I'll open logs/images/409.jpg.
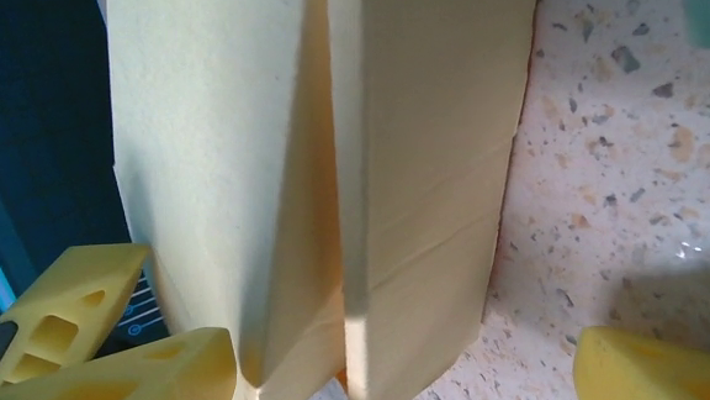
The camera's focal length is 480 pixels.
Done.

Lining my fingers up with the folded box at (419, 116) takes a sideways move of 0.2 cm right.
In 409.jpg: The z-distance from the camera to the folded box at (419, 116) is 7.3 cm.
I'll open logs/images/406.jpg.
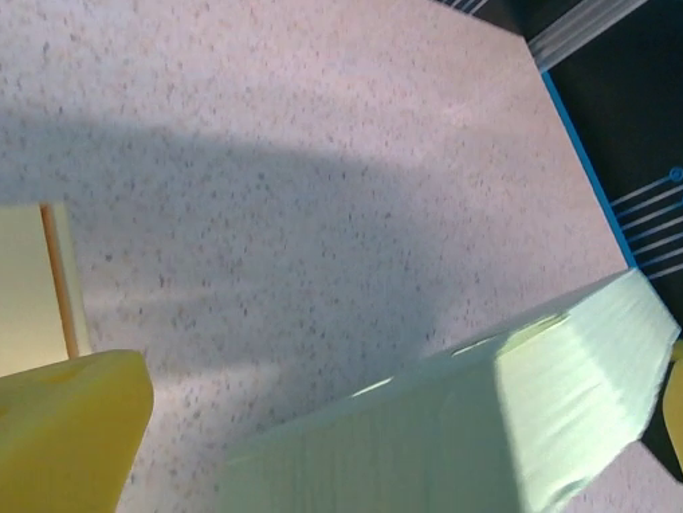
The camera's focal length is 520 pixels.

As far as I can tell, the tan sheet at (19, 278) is 19.7 cm from the camera.
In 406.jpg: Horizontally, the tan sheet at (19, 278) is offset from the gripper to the left.
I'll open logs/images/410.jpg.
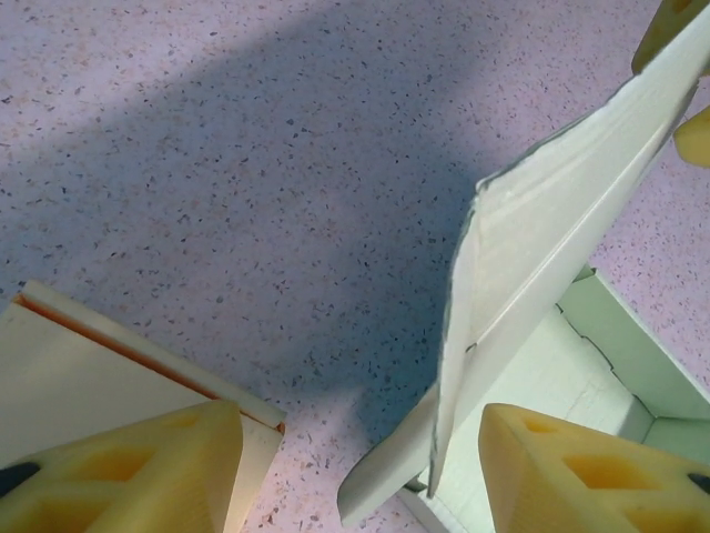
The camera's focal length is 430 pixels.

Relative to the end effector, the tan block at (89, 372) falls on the left.
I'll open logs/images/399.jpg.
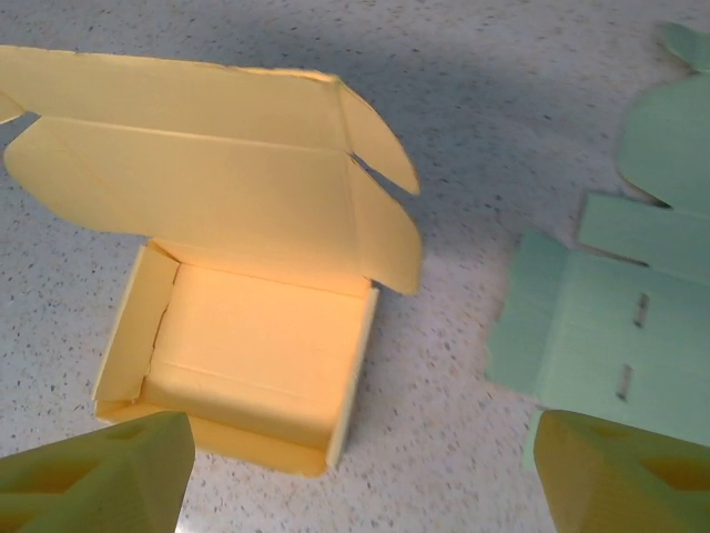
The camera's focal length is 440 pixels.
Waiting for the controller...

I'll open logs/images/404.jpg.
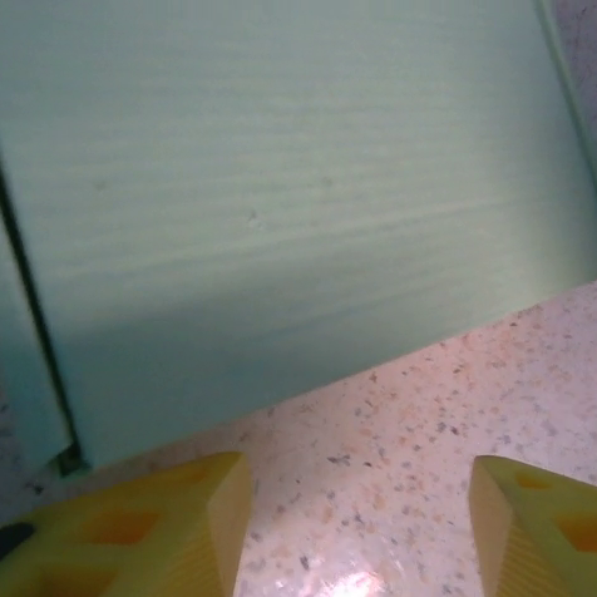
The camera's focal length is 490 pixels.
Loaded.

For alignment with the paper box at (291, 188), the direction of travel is left.
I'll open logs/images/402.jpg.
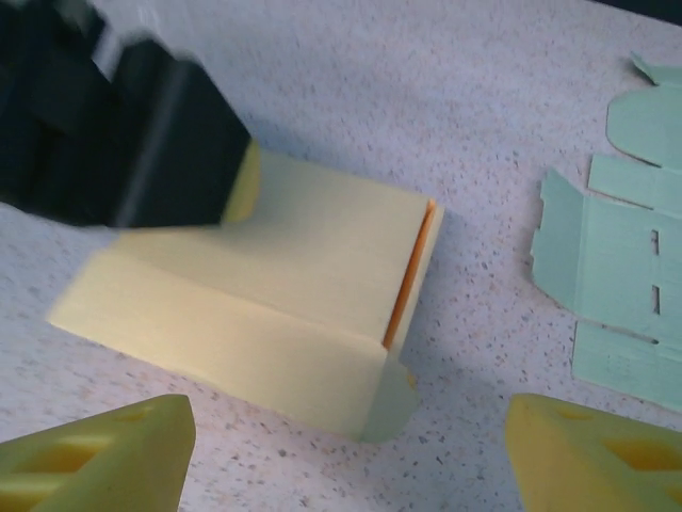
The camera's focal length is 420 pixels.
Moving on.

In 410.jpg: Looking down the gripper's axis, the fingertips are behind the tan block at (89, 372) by 4.0 cm.
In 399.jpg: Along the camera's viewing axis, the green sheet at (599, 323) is 26.3 cm out.
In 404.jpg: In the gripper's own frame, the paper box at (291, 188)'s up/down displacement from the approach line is 5.0 cm up.
